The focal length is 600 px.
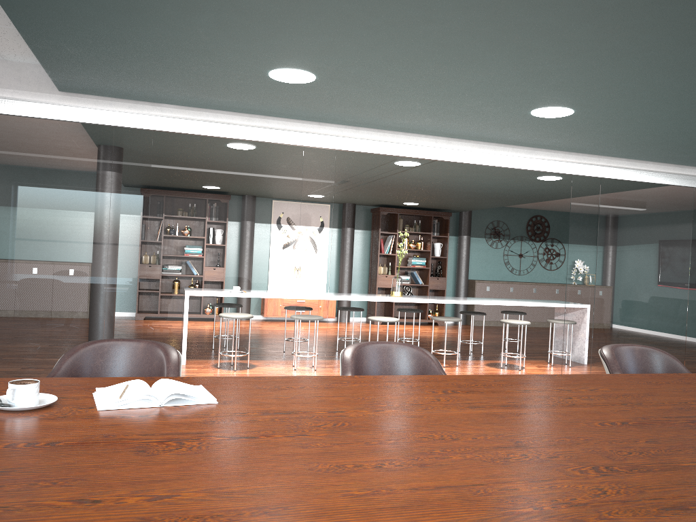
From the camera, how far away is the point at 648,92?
313 cm

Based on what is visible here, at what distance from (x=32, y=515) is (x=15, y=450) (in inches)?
12.1

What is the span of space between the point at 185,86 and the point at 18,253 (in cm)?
152

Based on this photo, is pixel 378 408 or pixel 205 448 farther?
pixel 378 408

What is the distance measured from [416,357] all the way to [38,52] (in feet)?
7.79

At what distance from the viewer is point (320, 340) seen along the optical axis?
4.38m

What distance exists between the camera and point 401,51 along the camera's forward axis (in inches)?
106

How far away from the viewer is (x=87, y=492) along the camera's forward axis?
0.94m

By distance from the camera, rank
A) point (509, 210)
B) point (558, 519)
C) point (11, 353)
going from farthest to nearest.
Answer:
point (509, 210)
point (11, 353)
point (558, 519)

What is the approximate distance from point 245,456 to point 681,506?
77 cm

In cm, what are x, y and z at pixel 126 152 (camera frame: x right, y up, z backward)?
(-146, 71, -396)

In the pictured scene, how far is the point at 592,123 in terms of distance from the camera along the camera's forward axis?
12.6 ft

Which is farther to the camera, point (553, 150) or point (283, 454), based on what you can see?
point (553, 150)

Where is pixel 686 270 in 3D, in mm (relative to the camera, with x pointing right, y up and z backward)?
(2988, -81, -5315)

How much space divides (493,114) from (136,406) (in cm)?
297

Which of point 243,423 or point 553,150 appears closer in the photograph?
point 243,423

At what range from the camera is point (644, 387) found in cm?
206

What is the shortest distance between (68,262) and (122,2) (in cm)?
207

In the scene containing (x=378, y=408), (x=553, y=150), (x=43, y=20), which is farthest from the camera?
(x=553, y=150)

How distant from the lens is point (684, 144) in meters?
4.31

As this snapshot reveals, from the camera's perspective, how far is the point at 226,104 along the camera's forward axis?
12.6ft

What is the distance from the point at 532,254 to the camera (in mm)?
11586

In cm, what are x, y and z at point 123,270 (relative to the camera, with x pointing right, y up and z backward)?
(-148, -6, -397)
